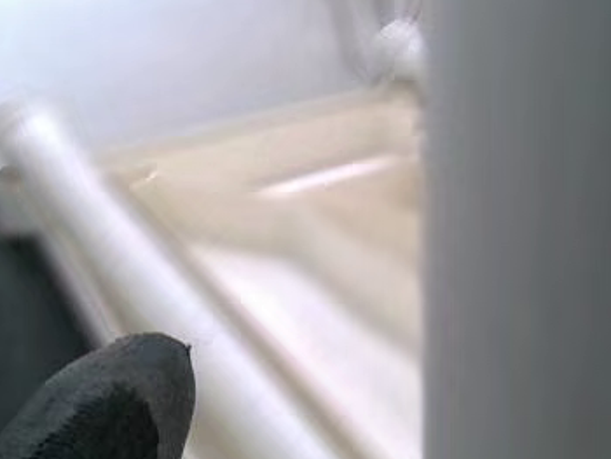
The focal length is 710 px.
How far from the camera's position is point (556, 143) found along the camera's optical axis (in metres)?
0.071

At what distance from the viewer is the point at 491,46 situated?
0.245ft

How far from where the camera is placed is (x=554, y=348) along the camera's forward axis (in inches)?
3.12

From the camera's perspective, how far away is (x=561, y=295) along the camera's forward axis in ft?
0.250

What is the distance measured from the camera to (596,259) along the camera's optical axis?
2.90 inches

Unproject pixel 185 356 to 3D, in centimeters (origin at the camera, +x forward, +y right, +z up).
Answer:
(9.1, -1.5, -1.7)

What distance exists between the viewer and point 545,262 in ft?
0.248

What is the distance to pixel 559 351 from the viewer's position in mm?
79

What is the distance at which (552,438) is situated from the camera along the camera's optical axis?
0.273 feet

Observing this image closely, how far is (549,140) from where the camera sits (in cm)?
7.2

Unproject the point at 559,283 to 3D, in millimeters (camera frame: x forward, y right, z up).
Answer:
(76, 28, -6)

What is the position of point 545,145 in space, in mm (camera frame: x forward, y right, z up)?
(72, 25, 9)
